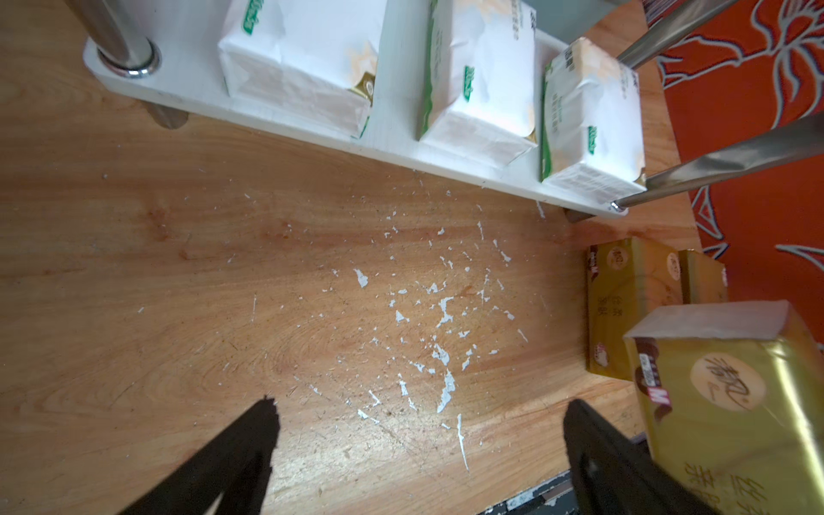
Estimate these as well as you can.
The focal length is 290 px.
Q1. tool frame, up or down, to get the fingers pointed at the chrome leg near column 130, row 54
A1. Up.

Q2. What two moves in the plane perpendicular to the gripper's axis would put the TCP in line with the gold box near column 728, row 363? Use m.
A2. Right by 0.154 meters, down by 0.023 meters.

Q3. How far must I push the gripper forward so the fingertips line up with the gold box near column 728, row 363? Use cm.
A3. 4.0 centimeters.

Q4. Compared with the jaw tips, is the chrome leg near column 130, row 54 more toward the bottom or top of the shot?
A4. Top.

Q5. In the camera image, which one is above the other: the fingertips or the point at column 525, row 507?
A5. The fingertips.

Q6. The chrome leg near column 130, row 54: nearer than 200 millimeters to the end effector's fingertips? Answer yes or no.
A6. No.

